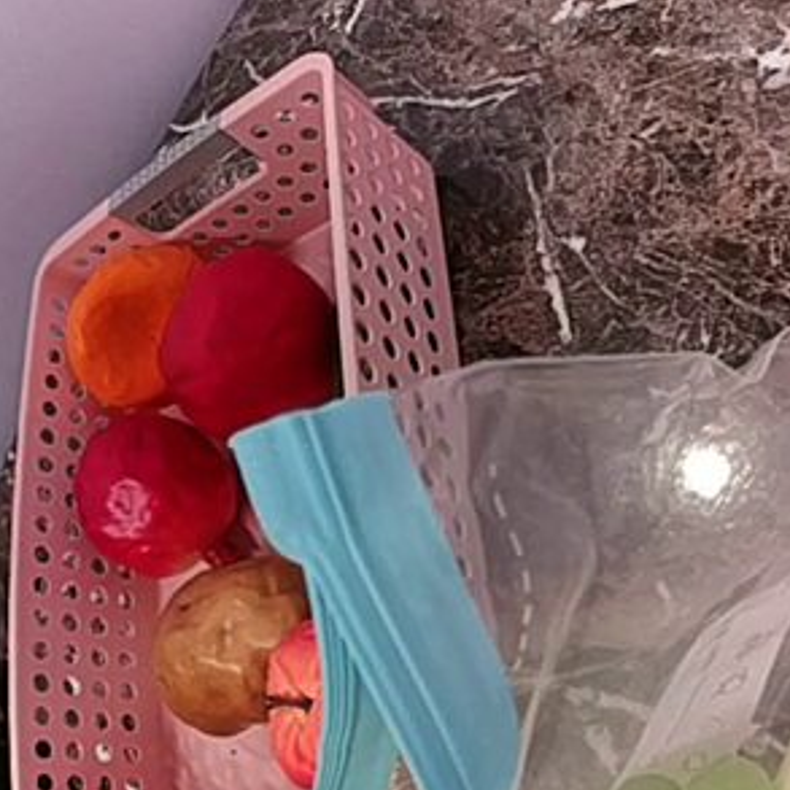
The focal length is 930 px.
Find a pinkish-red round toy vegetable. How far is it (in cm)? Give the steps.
Location: (157, 489)
Edges: (122, 561), (188, 429)
Apparent size = sqrt((188 - 122)^2 + (561 - 429)^2) = 148 px
Actual size: about 6.4 cm
Depth = focal length * actual size / apparent size = 930 * 6.4 / 148 = 40.2 cm
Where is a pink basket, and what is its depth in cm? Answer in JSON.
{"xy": [295, 171], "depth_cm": 39.8}
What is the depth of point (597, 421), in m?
0.32
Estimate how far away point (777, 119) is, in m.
0.32
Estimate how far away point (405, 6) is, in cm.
45.3
